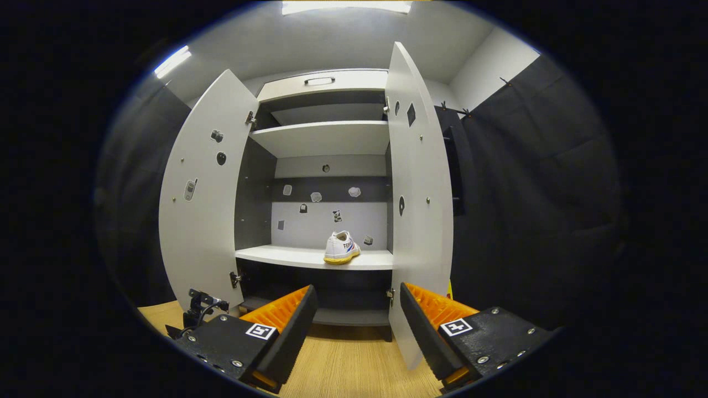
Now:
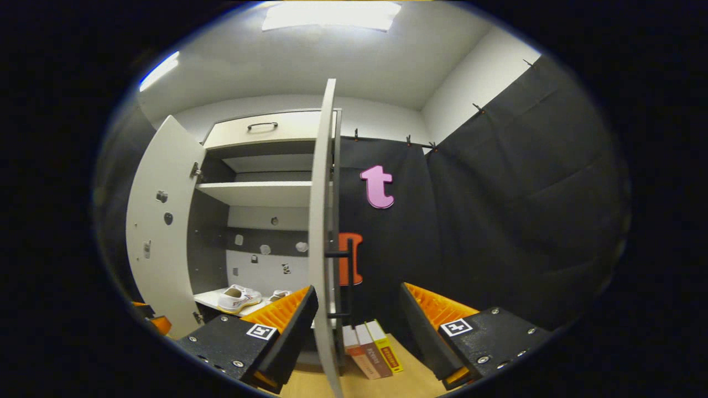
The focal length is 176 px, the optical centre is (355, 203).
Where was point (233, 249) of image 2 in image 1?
[280, 201]
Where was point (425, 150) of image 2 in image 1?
[459, 115]
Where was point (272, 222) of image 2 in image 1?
[324, 169]
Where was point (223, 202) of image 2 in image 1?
[271, 154]
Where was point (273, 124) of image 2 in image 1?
[330, 78]
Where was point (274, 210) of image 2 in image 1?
[325, 158]
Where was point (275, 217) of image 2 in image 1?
[327, 164]
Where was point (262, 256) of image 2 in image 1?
[312, 205]
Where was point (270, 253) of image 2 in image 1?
[321, 200]
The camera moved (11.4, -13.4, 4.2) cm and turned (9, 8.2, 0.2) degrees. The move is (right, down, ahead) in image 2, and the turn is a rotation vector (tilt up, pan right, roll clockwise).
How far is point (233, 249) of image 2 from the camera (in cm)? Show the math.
Same point in image 1: (280, 201)
Lens distortion: too large to triangulate
Depth by eye: about 62.6 cm
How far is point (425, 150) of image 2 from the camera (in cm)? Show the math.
Same point in image 1: (459, 115)
Lens distortion: too large to triangulate
Depth by eye: about 120.3 cm
